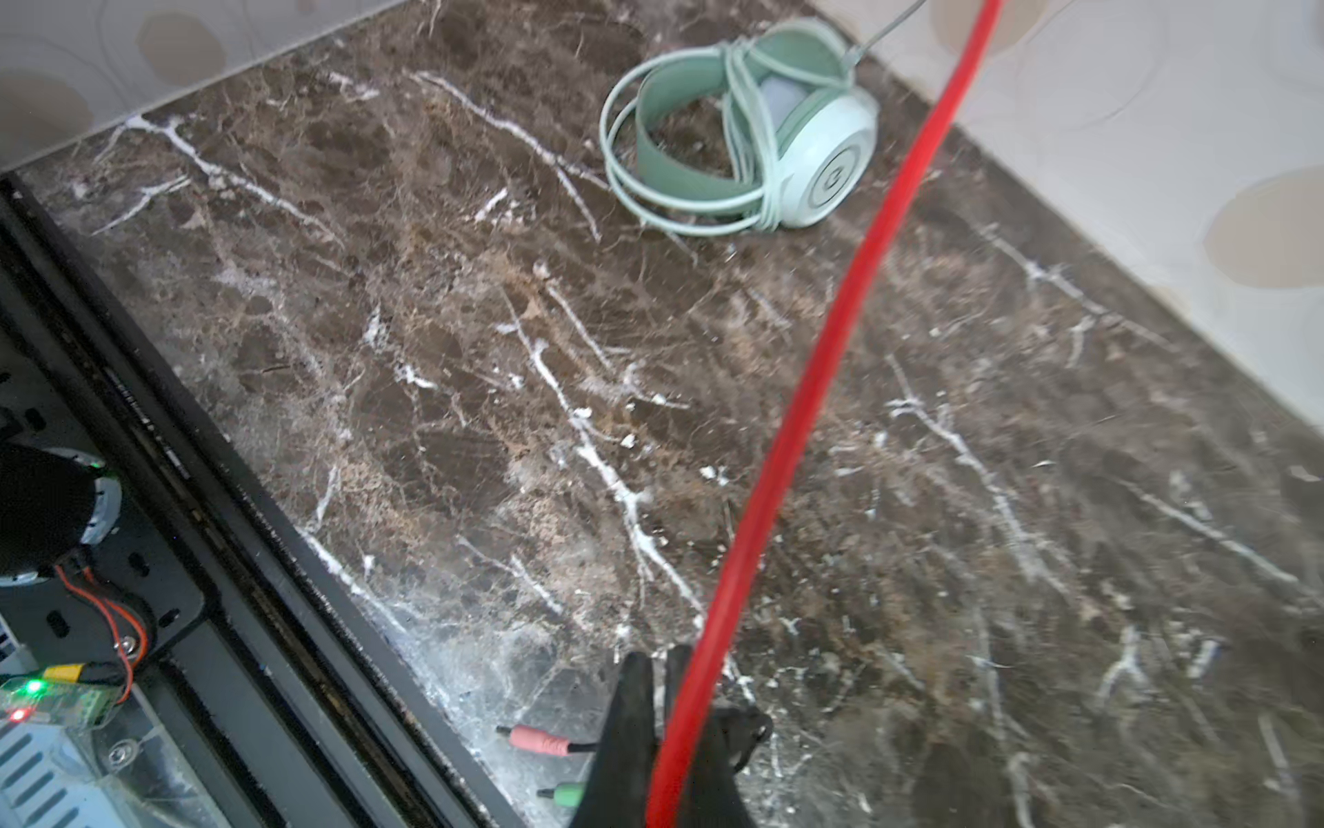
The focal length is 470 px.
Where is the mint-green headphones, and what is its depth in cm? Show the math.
Pixel: (797, 113)
Edges: (607, 174), (875, 102)
Apparent span = √((875 - 607)² + (174 - 102)²) = 278 px
True span ≈ 21.9 cm
Depth = focal length · true span / apparent span = 470 · 21.9 / 278 = 37.0 cm
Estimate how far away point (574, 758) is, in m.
0.276
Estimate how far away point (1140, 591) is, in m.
0.374
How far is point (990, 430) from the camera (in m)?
0.399
